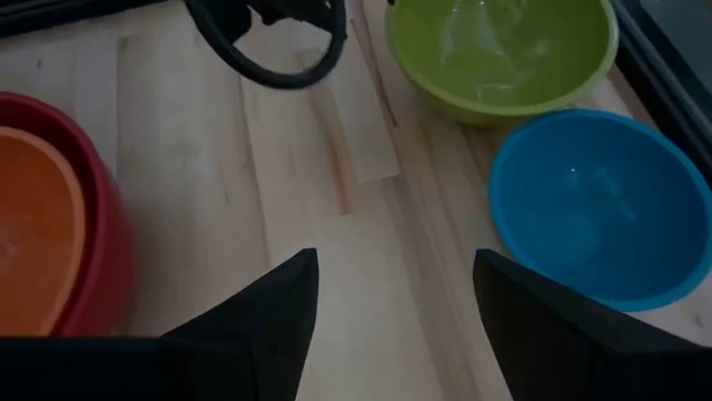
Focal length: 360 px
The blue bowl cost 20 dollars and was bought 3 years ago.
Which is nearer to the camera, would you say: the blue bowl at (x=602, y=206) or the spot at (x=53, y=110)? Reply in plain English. Between the blue bowl at (x=602, y=206) and the spot at (x=53, y=110), the one closer to the camera is the spot at (x=53, y=110).
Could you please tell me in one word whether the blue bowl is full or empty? Empty
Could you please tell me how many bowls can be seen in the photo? Four bowls
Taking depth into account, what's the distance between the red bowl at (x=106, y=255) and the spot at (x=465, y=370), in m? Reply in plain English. The 3D distance between the red bowl at (x=106, y=255) and the spot at (x=465, y=370) comes to 0.265 m.
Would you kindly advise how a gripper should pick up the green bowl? Grip it gently by the rim, with one finger inside and one outside, and lift it steadily.
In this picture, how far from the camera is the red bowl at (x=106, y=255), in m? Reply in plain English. The red bowl at (x=106, y=255) has a depth from the camera of 0.222 m.
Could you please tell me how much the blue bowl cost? 20 dollars
